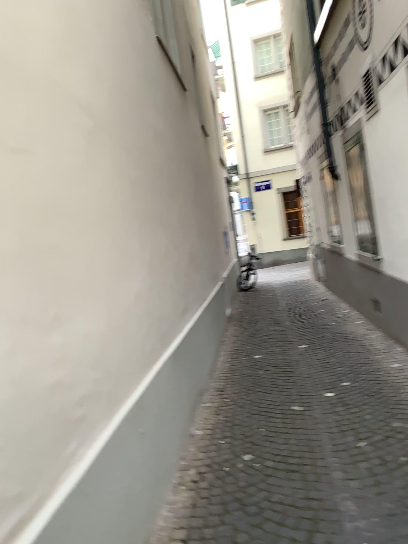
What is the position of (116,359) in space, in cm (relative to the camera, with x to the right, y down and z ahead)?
(-44, 44, 225)

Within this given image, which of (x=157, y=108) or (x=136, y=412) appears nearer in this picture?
(x=136, y=412)

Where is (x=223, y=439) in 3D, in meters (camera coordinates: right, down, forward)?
(0.13, 1.23, 3.30)

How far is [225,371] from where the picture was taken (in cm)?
488

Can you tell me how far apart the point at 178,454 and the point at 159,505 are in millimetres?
603

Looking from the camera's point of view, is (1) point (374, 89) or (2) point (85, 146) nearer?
(2) point (85, 146)

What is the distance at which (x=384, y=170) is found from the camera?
15.3 feet

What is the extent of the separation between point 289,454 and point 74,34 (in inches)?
109

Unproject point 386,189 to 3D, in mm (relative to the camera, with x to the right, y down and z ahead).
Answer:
(1892, -845, 4715)

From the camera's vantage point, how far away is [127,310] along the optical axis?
251 cm

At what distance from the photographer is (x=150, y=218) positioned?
3264 mm

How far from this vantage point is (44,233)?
1.69m

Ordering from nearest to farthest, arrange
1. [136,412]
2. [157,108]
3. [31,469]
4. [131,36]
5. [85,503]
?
[31,469], [85,503], [136,412], [131,36], [157,108]

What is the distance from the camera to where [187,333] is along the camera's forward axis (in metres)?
3.94

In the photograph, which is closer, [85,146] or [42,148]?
[42,148]

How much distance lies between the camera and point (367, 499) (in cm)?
243

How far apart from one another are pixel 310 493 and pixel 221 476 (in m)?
0.56

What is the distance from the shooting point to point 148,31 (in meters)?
4.24

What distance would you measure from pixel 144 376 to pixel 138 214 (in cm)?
102

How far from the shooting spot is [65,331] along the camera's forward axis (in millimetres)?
1752

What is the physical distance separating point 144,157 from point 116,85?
0.58m

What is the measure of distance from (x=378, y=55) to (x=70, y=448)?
428 centimetres

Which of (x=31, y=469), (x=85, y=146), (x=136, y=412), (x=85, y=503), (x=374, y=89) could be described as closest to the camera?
(x=31, y=469)
